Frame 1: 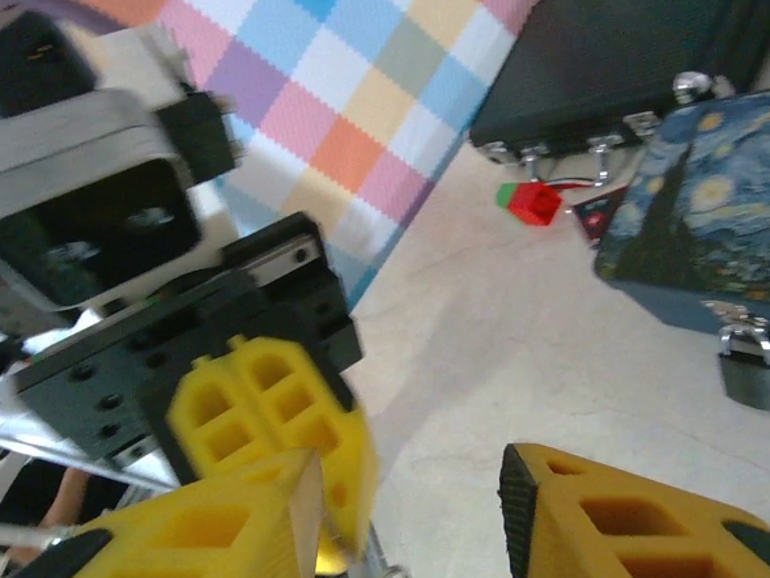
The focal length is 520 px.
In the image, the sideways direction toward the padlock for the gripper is right.
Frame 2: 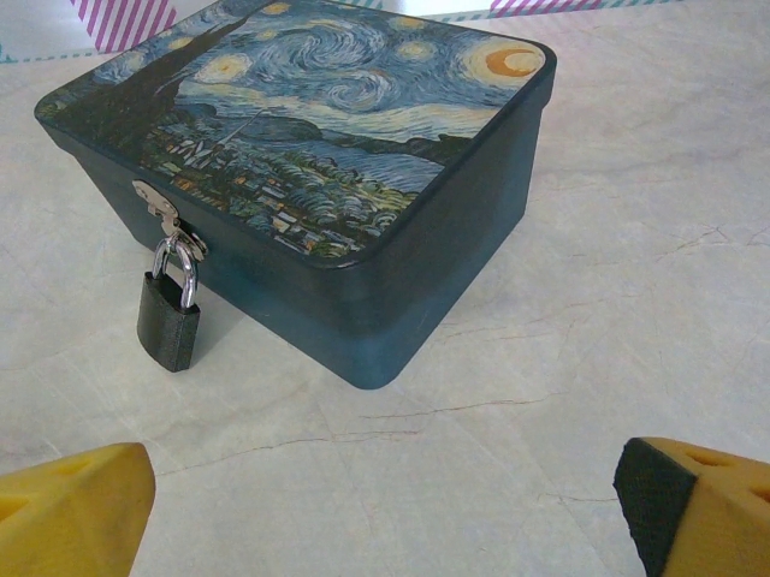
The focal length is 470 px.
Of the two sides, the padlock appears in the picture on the left.
